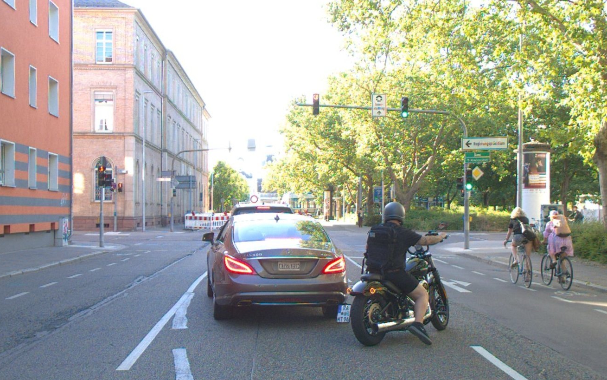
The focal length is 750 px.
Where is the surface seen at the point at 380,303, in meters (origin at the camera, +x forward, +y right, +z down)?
(8.59, 0.88, 1.23)

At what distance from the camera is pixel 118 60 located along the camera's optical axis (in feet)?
158

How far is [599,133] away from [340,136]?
48843mm

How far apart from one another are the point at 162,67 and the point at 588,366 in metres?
55.8

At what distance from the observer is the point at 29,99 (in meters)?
25.7

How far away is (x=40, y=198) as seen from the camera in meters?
26.8

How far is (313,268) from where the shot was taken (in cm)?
970

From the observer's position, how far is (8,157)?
24279mm

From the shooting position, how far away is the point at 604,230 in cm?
2121

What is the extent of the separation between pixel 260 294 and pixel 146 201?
1782 inches

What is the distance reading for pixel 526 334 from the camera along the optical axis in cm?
946

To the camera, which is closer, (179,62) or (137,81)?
(137,81)

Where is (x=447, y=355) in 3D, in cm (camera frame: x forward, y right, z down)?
(798, 154, 167)

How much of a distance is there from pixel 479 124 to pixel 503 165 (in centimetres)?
1380

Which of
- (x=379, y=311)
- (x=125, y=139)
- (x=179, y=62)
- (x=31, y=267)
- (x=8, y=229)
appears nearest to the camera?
(x=379, y=311)

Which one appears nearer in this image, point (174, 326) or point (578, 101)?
point (174, 326)

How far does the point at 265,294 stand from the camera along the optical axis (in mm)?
9424

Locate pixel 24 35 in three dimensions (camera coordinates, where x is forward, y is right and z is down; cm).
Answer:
(2518, -943, -495)

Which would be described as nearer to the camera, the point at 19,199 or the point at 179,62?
the point at 19,199

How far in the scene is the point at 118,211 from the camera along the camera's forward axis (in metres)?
47.7

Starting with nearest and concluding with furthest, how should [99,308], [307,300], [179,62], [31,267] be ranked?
[307,300], [99,308], [31,267], [179,62]

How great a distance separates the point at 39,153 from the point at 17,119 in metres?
2.45

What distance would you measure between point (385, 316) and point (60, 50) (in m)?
24.3
